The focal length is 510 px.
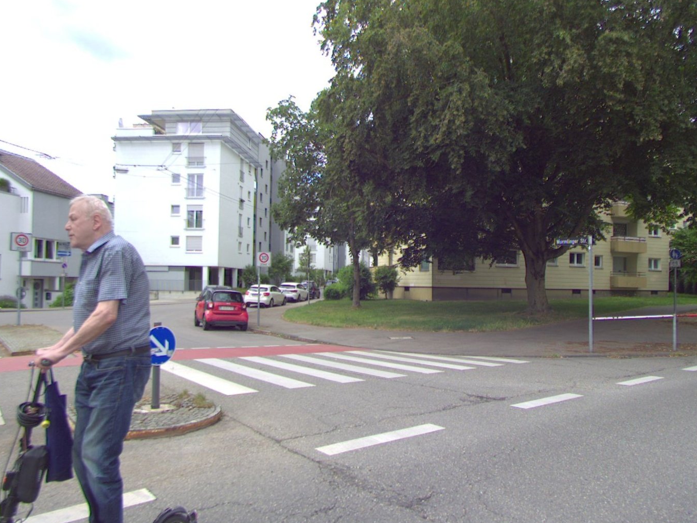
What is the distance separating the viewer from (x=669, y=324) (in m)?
19.3

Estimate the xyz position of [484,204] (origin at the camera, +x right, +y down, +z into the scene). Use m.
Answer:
(4.91, -1.98, 18.43)

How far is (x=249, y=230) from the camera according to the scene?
57.4 m

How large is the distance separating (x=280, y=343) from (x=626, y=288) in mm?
34296

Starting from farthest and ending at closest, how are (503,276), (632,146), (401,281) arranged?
(401,281)
(503,276)
(632,146)

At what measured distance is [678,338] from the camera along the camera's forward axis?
50.6 ft

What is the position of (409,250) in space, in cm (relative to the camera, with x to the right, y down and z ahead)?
(300, -50, 2513)

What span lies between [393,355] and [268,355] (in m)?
2.93

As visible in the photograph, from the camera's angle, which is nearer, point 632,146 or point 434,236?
point 632,146

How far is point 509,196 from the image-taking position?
19.0 meters

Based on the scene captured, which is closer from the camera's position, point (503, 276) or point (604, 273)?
point (503, 276)

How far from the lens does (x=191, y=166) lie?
4850cm

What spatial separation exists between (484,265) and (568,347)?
65.1 feet

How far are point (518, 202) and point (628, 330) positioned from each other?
5.69m

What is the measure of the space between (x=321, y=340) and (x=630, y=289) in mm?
32901

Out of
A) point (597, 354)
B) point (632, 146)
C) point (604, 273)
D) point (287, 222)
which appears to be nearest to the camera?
point (597, 354)

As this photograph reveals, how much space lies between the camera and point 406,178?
16.8 m

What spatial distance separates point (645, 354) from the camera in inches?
493

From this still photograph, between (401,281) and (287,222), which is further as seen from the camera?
(401,281)

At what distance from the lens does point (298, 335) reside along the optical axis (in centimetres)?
1688

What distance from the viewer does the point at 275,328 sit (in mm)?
19271

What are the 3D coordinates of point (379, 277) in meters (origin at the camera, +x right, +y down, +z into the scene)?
(2.15, 1.07, 34.93)

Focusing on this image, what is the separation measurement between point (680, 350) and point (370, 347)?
7.97m
